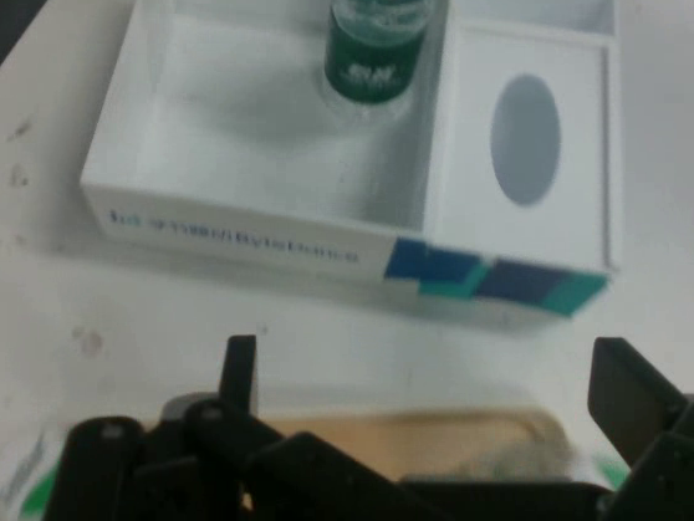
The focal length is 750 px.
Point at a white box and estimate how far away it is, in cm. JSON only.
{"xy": [259, 192], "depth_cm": 48.5}
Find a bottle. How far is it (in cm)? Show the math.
Location: (381, 19)
Edges: (330, 5), (431, 17)
Apparent span = √((431 − 330)² + (17 − 5)²) = 102 px
Physical span ≈ 6.0 cm
Distance = focal length × physical span / apparent span = 750 × 6.0 / 102 = 44.1 cm
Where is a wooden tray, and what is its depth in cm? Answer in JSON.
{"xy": [421, 437], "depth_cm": 42.3}
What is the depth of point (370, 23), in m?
0.437
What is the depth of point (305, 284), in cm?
46.1
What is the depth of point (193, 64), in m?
0.528
